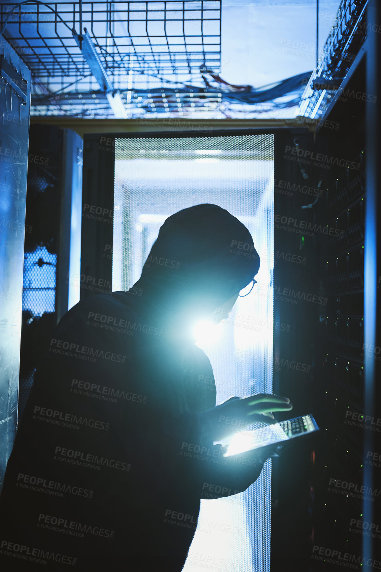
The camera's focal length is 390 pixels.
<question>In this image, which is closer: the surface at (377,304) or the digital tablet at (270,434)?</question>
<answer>surface at (377,304)</answer>
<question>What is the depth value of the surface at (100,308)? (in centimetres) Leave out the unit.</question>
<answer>85.1</answer>
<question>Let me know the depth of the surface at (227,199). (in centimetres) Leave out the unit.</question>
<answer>111.0</answer>
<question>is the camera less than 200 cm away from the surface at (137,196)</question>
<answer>yes</answer>
